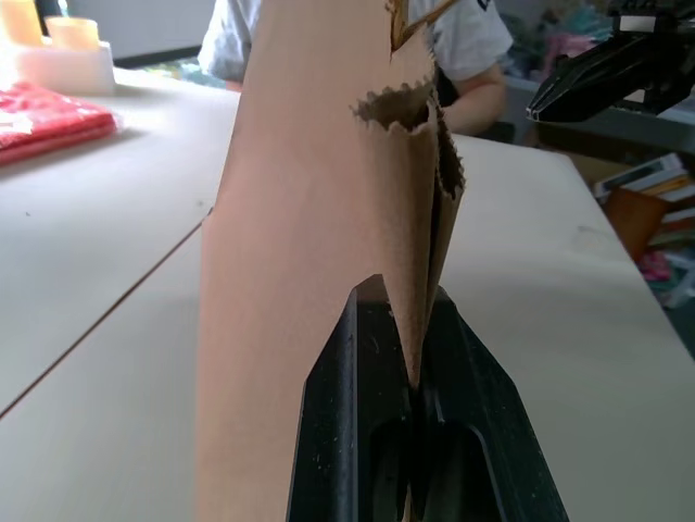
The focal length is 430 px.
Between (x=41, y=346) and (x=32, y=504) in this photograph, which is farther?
(x=41, y=346)

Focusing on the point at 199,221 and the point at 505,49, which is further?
the point at 505,49

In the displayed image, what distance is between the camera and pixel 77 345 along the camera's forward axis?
23.0 cm

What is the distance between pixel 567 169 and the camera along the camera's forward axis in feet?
2.001

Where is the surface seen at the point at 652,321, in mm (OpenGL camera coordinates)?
(232, -41, -324)

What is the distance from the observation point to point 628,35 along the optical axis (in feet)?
0.730

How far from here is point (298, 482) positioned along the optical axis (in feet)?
0.179

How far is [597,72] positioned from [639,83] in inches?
1.08

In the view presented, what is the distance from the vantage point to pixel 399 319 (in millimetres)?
66

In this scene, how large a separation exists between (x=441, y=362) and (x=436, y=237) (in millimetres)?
18

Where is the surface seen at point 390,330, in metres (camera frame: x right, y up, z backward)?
(0.007, -0.010, -0.067)

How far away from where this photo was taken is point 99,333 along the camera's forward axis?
23.8cm

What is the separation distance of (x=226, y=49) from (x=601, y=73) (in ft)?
2.774

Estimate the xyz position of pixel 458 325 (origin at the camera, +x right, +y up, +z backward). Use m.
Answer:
(0.018, -0.010, -0.070)

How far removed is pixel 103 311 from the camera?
0.252 metres

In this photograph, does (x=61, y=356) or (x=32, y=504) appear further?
(x=61, y=356)

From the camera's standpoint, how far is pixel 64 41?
0.553 meters

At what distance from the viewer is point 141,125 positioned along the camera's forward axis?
1.674 ft

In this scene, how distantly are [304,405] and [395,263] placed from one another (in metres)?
0.024

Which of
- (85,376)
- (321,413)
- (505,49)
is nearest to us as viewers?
(321,413)

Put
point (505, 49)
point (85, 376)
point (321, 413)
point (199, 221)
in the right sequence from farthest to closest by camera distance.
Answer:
point (505, 49), point (199, 221), point (85, 376), point (321, 413)

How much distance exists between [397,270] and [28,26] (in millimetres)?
690
